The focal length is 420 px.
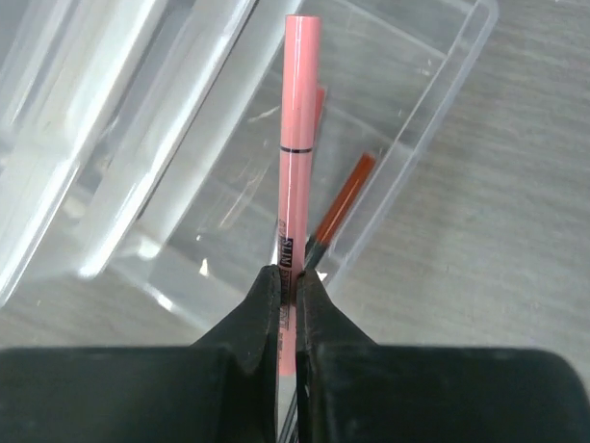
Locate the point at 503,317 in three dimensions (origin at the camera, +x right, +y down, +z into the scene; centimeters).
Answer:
(13.5, 6.2, 26.6)

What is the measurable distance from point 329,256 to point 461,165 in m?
0.104

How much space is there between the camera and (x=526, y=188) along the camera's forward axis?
0.849ft

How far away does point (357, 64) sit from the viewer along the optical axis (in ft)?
0.899

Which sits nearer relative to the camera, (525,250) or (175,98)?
(175,98)

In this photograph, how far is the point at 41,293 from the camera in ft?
1.084

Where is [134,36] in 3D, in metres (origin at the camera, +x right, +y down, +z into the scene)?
(-0.061, -0.070, 0.157)

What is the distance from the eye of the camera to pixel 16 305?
13.21 inches

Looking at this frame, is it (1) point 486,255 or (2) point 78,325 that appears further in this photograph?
(2) point 78,325

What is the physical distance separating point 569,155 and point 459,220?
7.5cm

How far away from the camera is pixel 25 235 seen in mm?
172

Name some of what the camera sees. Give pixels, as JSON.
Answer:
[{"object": "clear drawer", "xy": [432, 96]}]

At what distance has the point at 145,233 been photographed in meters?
0.309

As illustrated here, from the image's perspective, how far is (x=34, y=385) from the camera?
3.2 centimetres

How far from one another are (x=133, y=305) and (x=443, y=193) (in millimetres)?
238

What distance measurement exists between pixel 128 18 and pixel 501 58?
0.219 metres

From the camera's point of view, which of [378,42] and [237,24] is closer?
[237,24]

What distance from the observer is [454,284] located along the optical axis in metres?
0.270
